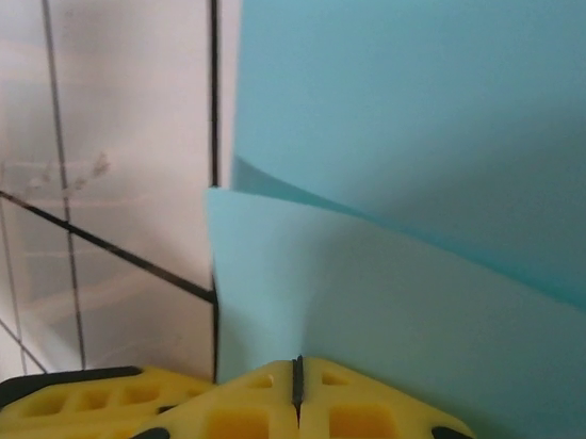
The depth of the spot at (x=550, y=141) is 5.8cm.
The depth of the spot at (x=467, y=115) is 6.5cm.
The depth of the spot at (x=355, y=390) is 7.4cm.
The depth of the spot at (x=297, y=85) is 8.6cm.
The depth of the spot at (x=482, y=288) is 6.8cm.
